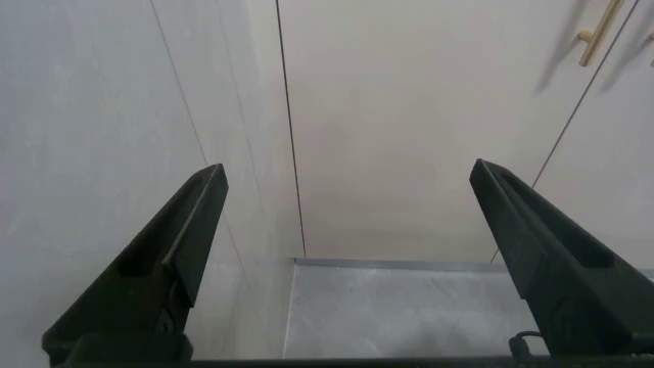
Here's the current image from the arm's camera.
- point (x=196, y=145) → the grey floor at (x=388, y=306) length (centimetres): 64.8
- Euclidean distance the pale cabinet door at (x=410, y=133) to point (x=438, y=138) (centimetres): 4.5
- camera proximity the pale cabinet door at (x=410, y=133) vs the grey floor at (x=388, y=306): pale cabinet door
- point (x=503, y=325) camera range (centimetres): 72.0
